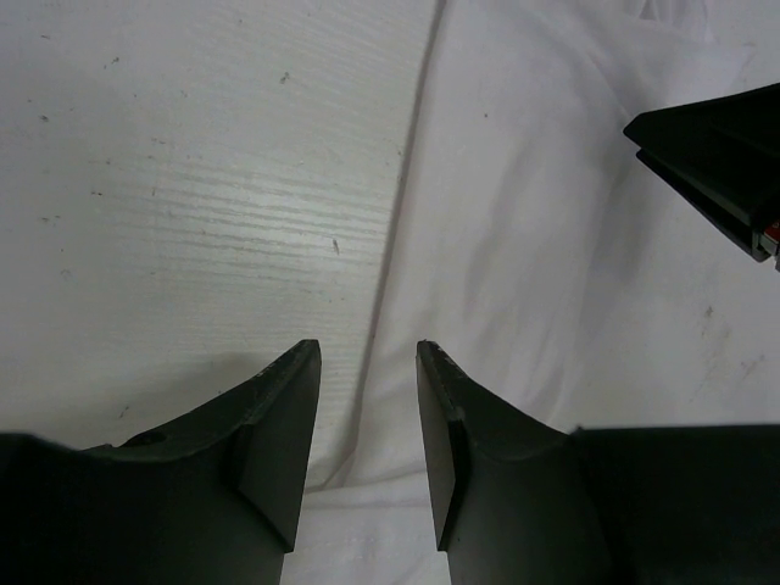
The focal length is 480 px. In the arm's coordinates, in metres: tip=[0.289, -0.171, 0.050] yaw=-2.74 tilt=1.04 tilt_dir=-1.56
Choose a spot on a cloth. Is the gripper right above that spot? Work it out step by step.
Cloth: at (564, 277)
Where the gripper would land: (313, 346)
Error right in the image ≈ 0.145 m
Error up in the image ≈ 0.033 m
Image right, in the arm's axes = (cos(yaw), sin(yaw)) = (cos(-2.74), sin(-2.74)) = (-0.920, -0.391)
Image up, in the arm's axes = (-sin(yaw), cos(yaw)) = (0.391, -0.920)
Move = error right · image right + error up · image up = 0.145 · (-0.920, -0.391) + 0.033 · (0.391, -0.920) = (-0.120, -0.087) m
New position = tip + move = (0.289, -0.171) + (-0.120, -0.087) = (0.169, -0.258) m
Distance to move = √((-0.120)² + (-0.087)²) = 0.148 m
Lined up (within 0.02 m)? 0.148 ≥ 0.02, so no
